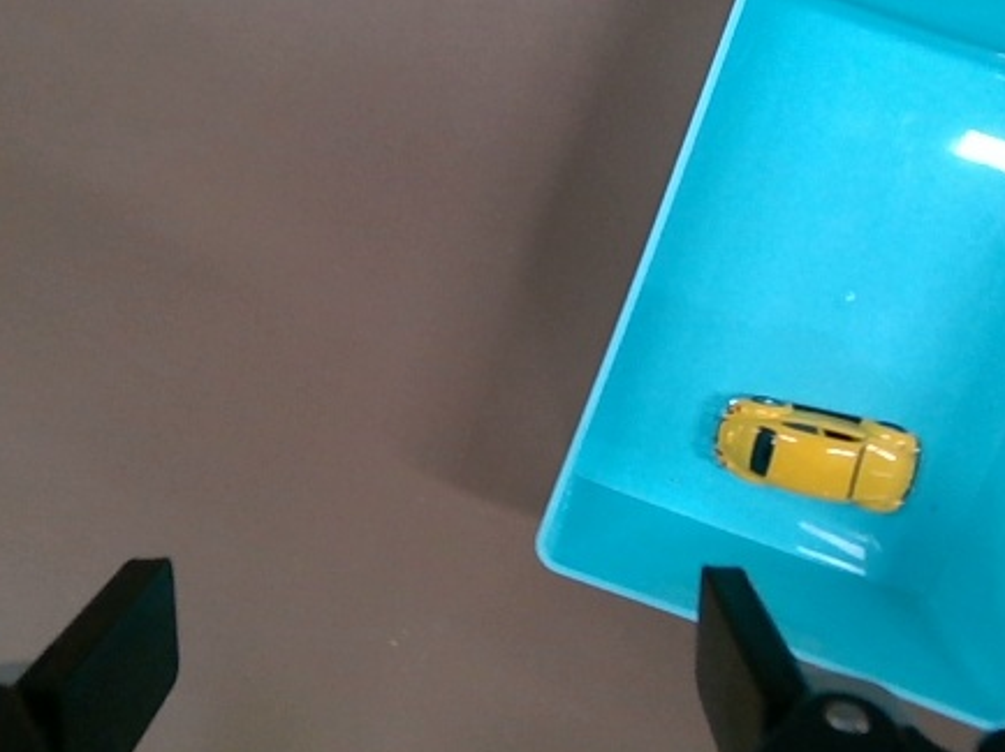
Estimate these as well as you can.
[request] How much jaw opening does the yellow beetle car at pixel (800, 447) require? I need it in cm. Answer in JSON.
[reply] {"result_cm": 4.6}
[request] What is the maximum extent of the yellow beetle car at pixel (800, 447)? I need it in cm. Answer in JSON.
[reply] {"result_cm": 10.4}
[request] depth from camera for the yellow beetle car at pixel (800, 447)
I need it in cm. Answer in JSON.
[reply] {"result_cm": 46.8}
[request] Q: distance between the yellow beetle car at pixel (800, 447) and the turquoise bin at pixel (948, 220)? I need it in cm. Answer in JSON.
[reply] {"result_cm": 14.6}
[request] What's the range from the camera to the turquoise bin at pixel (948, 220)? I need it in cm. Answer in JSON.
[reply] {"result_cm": 47.8}
